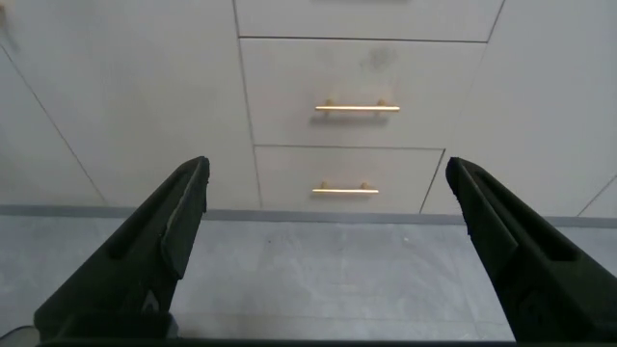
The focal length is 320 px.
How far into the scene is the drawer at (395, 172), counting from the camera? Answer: 72.5 centimetres
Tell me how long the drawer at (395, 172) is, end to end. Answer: 40.4 centimetres
